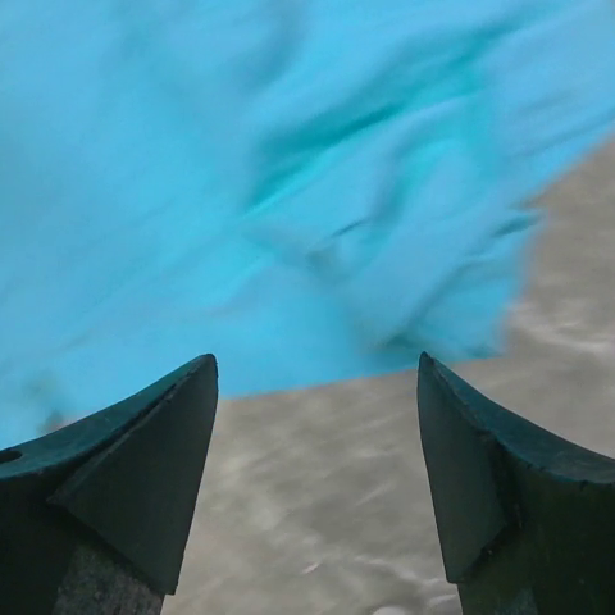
**does the tool need to go right to center on the turquoise cloth at pixel <285, 188>
Return a boolean.**
false

**How far does the arm still need to advance before the fingertips are even with the turquoise cloth at pixel <285, 188>? No need to be exact. Tell me briefly.**
Approximately 135mm.

